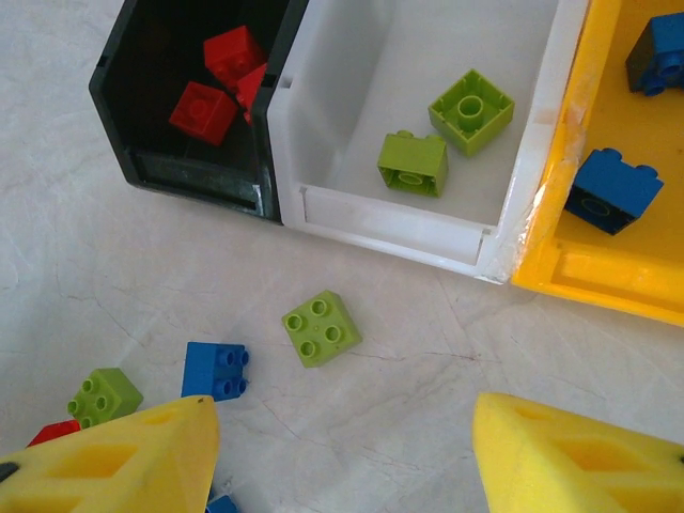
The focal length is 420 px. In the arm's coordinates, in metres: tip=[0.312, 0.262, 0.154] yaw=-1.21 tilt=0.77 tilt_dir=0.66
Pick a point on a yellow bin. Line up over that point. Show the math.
Yellow bin: at (627, 271)
Going straight down, the gripper lands at: (417, 391)
Gap right in the picture ≈ 0.091 m
Gap up in the picture ≈ 0.047 m
Picture right, in the arm's axes = (cos(yaw), sin(yaw)) = (cos(-1.21), sin(-1.21)) = (0.353, -0.936)
Picture up, in the arm's axes = (-sin(yaw), cos(yaw)) = (0.936, 0.353)
Move = gap right · picture right + gap up · picture up = 0.091 · (0.353, -0.936) + 0.047 · (0.936, 0.353) = (0.076, -0.069) m
New position = tip + move = (0.312, 0.262) + (0.076, -0.069) = (0.388, 0.193) m
Distance to move = √(0.076² + (-0.069)²) = 0.103 m
Lined up to begin with (within 0.02 m)? 0.103 ≥ 0.02, so no
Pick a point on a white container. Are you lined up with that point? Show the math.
White container: at (369, 61)
Going straight down, the gripper lands at: (417, 391)
Gap right in the picture ≈ -0.015 m
Gap up in the picture ≈ 0.192 m
Picture right, in the arm's axes = (cos(yaw), sin(yaw)) = (cos(-1.21), sin(-1.21)) = (0.353, -0.936)
Picture up, in the arm's axes = (-sin(yaw), cos(yaw)) = (0.936, 0.353)
Move = gap right · picture right + gap up · picture up = -0.015 · (0.353, -0.936) + 0.192 · (0.936, 0.353) = (0.174, 0.082) m
New position = tip + move = (0.312, 0.262) + (0.174, 0.082) = (0.486, 0.344) m
Distance to move = √(0.174² + 0.082²) = 0.192 m
Lined up (within 0.02 m)? 0.192 ≥ 0.02, so no
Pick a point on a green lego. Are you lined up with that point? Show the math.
Green lego: at (473, 111)
Going straight down, the gripper lands at: (417, 391)
Gap right in the picture ≈ 0.041 m
Gap up in the picture ≈ 0.147 m
Picture right, in the arm's axes = (cos(yaw), sin(yaw)) = (cos(-1.21), sin(-1.21)) = (0.353, -0.936)
Picture up, in the arm's axes = (-sin(yaw), cos(yaw)) = (0.936, 0.353)
Move = gap right · picture right + gap up · picture up = 0.041 · (0.353, -0.936) + 0.147 · (0.936, 0.353) = (0.152, 0.014) m
New position = tip + move = (0.312, 0.262) + (0.152, 0.014) = (0.464, 0.276) m
Distance to move = √(0.152² + 0.014²) = 0.153 m
Lined up (within 0.02 m)? 0.153 ≥ 0.02, so no
